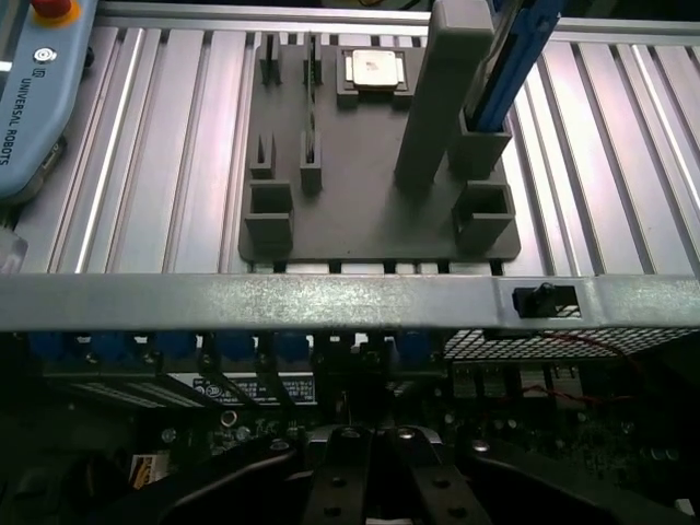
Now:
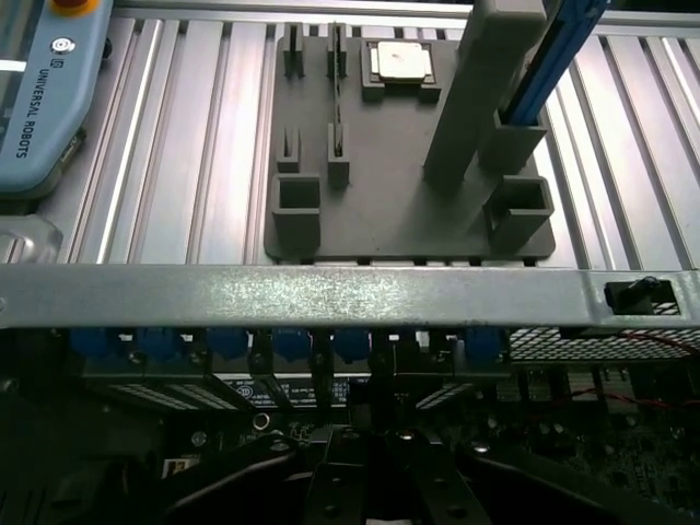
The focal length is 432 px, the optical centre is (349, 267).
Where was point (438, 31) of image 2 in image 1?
[413, 38]
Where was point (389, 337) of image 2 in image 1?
[330, 338]
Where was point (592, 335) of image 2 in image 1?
[510, 336]
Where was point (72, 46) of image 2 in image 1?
[54, 56]
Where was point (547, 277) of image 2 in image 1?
[461, 283]
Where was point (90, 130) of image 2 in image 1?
[71, 138]
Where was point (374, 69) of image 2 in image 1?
[348, 77]
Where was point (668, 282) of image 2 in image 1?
[572, 287]
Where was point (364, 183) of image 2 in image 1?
[337, 188]
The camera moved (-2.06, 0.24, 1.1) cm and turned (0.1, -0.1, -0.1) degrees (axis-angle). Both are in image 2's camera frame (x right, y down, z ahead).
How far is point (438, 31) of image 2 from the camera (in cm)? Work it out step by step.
Match in image 1: (413, 38)
Lens distortion: small
Corrected for the turn = (413, 38) rotated by (-0.1, 0.1, 0.1) degrees = (414, 39)
Parallax in x = 414 - 438 = -24 px
Pixels from centre = 414 - 349 = 65 px
Depth = (focal length × move right - pixels from centre × move ahead) / parallax = (432 × (-2.06) - 65 × 1.1) / (-24) = (-889.92 - 71.5) / (-24) = -961.42 / (-24) = 40.1 cm
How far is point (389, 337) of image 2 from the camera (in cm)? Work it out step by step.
Match in image 1: (330, 338)
Lens distortion: small
Corrected for the turn = (330, 338) rotated by (-0.1, 0.1, 0.1) degrees = (331, 339)
Parallax in x = 331 - 389 = -58 px
Pixels from centre = 331 - 349 = -18 px
Depth = (focal length × move right - pixels from centre × move ahead) / parallax = (432 × (-2.06) - (-18) × 1.1) / (-58) = (-889.92 - (-19.8)) / (-58) = -870.12 / (-58) = 15.0 cm
